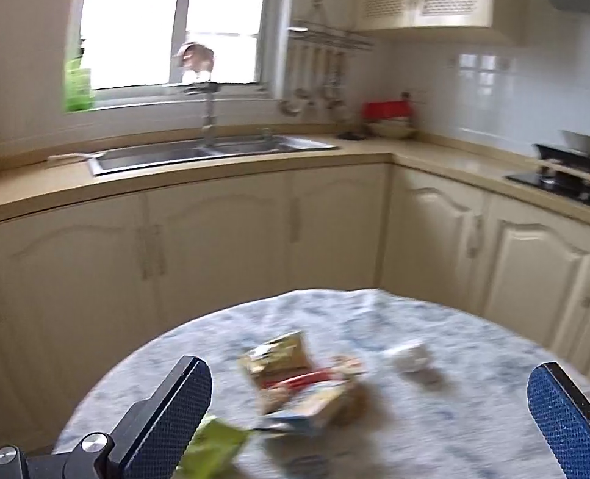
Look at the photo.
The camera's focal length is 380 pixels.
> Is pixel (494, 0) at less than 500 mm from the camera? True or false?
False.
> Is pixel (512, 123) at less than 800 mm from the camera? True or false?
False.
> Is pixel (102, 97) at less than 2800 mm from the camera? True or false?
True.
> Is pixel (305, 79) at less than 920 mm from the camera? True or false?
False.
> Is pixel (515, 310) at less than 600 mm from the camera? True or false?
False.
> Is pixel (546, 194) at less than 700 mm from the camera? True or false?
False.
